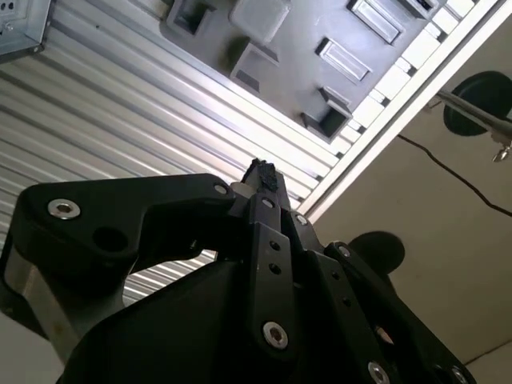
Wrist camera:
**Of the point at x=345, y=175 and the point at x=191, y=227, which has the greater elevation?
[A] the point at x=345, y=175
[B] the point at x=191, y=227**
B

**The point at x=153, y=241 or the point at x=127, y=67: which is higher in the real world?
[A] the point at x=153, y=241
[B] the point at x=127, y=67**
A

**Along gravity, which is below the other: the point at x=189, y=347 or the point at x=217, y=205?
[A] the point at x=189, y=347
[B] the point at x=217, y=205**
B

